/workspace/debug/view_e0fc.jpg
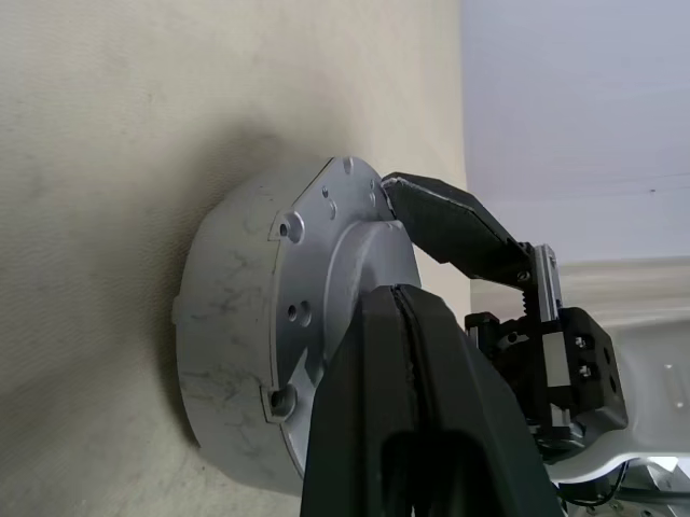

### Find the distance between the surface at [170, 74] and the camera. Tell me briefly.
About 9.1 cm.

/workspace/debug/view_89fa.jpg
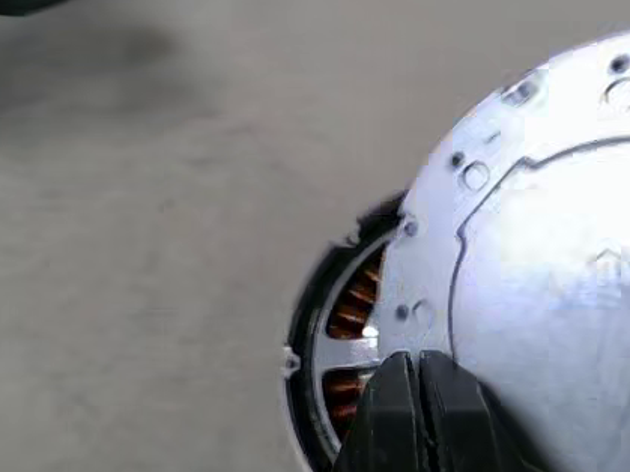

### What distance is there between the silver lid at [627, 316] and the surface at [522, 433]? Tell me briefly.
roughly 2.4 cm

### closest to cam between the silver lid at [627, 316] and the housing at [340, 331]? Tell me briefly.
The silver lid, by the look of it.

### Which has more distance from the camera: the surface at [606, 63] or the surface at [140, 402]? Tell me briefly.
The farther one is the surface at [140, 402].

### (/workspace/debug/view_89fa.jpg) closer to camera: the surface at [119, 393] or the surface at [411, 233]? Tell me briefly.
The closer one is the surface at [411, 233].

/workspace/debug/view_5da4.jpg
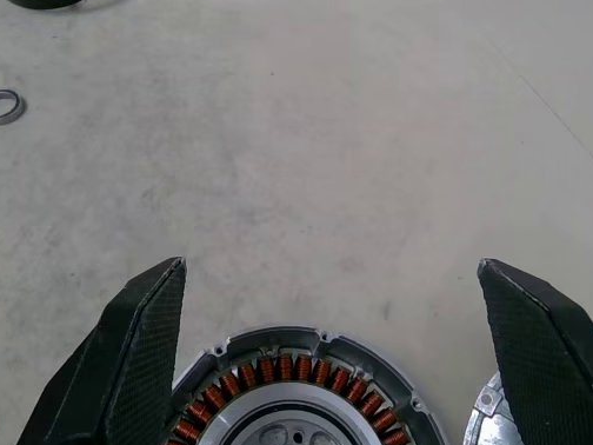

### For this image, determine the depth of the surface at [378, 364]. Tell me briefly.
13.8 cm, roughly.

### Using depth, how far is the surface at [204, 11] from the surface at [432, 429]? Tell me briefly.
They're about 20.9 cm apart.

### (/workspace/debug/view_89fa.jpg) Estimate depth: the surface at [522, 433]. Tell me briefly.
Close to 8.8 cm.

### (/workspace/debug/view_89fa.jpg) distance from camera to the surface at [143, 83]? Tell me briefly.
Around 22.6 cm.

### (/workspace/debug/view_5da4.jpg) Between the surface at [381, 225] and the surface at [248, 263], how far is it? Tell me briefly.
Approximately 5.3 cm.

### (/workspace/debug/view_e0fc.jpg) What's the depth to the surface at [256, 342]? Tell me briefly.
The surface at [256, 342] sits about 7.9 cm away.

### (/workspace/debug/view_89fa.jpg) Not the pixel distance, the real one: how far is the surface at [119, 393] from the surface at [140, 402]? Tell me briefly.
I'd say 0.7 cm.

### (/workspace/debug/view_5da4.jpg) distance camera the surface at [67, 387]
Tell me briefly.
Close to 6.7 cm.

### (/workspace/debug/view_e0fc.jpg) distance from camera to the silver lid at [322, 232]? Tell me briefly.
It's roughly 9.8 cm from the lens.

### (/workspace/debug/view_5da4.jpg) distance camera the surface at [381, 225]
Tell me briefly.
Its depth is about 18.1 cm.

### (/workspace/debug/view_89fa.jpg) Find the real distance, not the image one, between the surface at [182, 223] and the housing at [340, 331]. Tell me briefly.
roughly 8.5 cm

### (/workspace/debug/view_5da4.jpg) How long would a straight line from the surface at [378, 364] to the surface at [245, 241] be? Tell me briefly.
It comes to 6.7 cm.

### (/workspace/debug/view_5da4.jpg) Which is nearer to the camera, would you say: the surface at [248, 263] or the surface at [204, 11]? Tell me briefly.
The surface at [248, 263] is closest.

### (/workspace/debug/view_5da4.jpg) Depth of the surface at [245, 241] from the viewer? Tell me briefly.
Depth: 17.6 cm.

